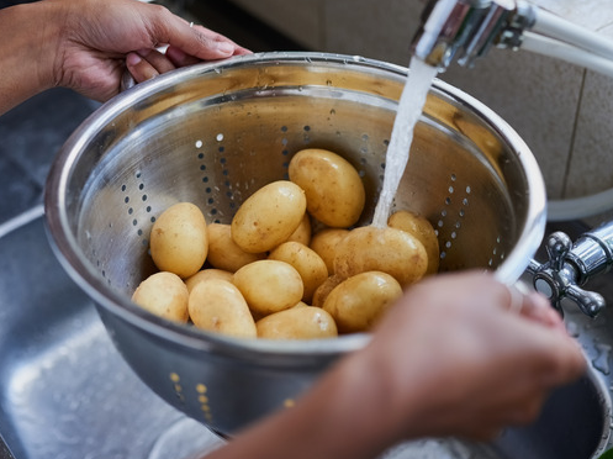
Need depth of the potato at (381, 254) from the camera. ~67.6 centimeters
